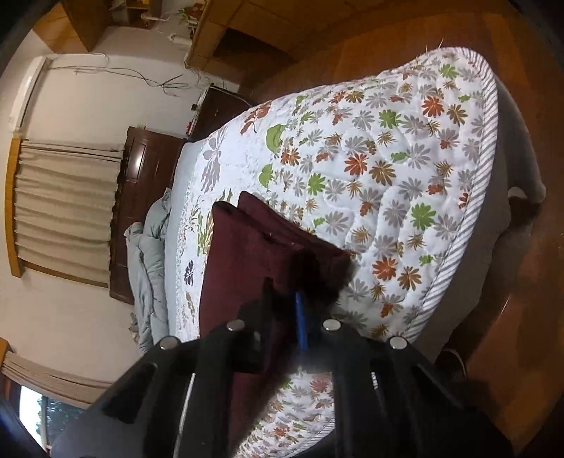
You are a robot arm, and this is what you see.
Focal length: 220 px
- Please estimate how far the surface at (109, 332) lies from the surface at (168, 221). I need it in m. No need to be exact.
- My estimate is 1.8 meters.
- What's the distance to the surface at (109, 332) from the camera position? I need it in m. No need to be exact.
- It's 1.7 meters away.
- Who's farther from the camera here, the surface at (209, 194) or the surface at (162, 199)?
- Farther: the surface at (162, 199)
